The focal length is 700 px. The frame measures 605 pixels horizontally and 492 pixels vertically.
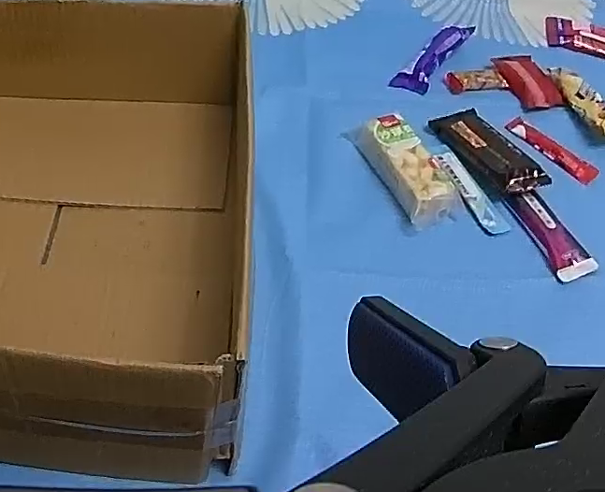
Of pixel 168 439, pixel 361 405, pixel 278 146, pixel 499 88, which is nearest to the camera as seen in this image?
pixel 168 439

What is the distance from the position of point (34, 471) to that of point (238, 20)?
375 millimetres

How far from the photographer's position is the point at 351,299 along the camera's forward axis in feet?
1.668

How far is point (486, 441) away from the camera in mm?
83

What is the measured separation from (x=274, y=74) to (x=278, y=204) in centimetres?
18.1

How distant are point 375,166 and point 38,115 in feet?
0.982

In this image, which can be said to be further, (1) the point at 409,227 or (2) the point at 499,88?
(2) the point at 499,88

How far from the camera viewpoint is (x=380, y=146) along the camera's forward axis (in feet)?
1.943

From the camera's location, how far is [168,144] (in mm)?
570

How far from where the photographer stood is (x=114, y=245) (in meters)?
0.492

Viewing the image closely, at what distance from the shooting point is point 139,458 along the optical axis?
38.4 centimetres

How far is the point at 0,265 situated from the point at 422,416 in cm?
44.6

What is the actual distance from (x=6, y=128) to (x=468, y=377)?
560 millimetres

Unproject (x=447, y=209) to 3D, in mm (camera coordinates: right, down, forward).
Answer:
(121, -27, 576)

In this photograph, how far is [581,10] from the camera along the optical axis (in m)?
0.803

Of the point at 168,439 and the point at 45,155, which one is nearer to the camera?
the point at 168,439

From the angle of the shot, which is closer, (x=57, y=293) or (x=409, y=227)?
(x=57, y=293)

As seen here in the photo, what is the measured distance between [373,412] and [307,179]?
0.228 meters

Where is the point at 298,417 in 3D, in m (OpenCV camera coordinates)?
(0.001, 0.108, 0.438)

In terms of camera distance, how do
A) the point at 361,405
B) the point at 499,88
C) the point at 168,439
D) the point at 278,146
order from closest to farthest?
the point at 168,439 → the point at 361,405 → the point at 278,146 → the point at 499,88

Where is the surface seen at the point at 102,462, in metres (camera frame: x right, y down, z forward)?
(-0.111, 0.130, 0.389)

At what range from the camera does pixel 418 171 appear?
22.51 inches

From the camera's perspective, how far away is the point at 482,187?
0.595 m
